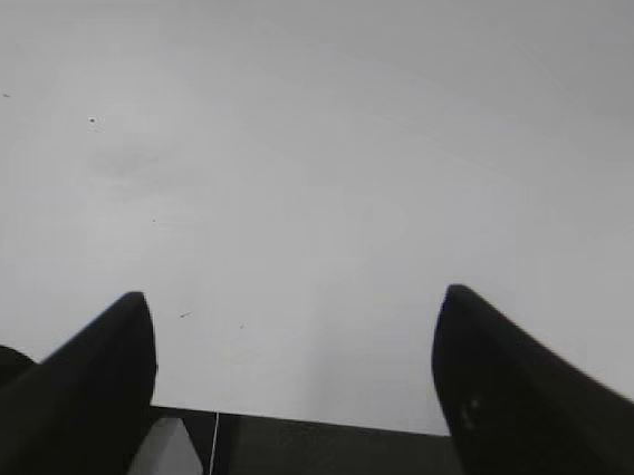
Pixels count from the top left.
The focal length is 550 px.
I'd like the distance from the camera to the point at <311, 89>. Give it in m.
about 0.328 metres
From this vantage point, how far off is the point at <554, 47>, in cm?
about 34.2 centimetres
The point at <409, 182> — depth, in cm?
about 33.0 centimetres
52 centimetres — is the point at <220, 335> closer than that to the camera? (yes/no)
yes
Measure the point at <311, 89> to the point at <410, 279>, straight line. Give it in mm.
about 128 millimetres
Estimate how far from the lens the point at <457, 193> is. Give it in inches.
about 13.1 inches
